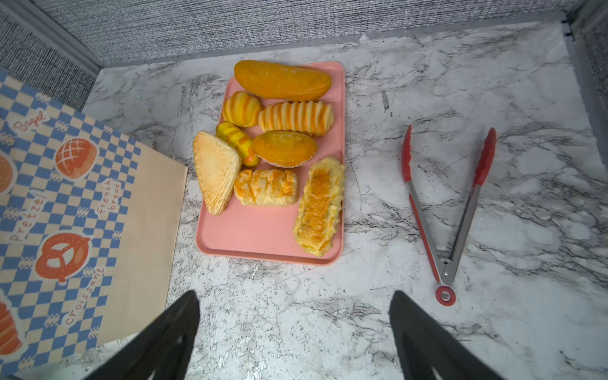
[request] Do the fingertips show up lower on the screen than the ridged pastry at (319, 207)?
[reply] Yep
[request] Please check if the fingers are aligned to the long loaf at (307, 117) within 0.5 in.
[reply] Nope
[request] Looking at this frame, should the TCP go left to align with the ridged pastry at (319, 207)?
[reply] Nope
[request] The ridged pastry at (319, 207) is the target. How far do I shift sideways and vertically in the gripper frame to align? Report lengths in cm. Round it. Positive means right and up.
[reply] [4, -9]
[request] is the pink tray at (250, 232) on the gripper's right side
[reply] Nope
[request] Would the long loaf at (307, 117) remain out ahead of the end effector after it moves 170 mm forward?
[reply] Yep
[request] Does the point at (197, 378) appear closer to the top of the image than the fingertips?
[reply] Nope
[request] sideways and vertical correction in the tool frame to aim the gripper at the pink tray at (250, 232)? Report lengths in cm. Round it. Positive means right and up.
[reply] [-8, -16]
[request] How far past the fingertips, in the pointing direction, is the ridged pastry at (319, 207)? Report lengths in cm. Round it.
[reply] 21
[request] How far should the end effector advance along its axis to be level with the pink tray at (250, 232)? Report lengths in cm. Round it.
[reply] 24
